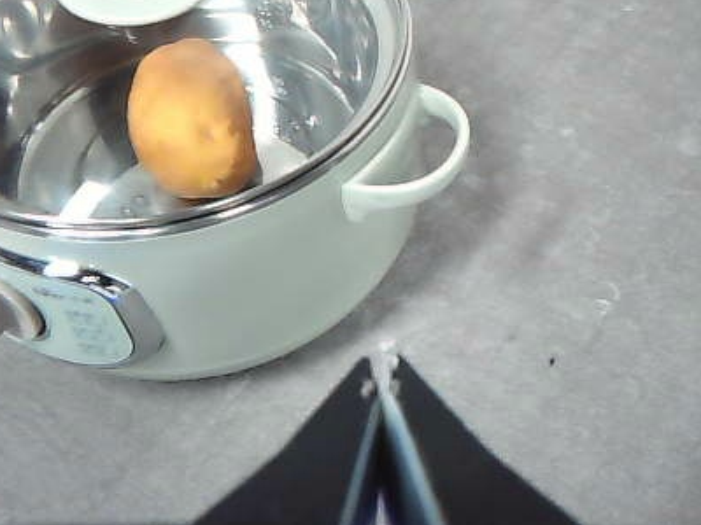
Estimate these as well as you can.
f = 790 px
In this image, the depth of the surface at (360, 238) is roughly 36.1 cm.
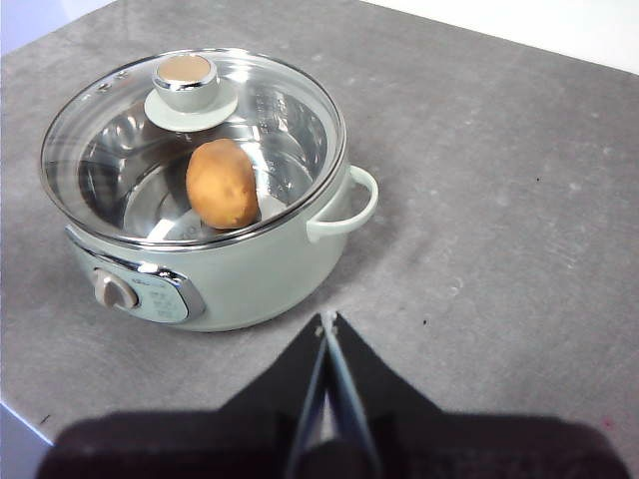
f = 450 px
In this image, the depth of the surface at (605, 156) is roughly 54.5 cm.
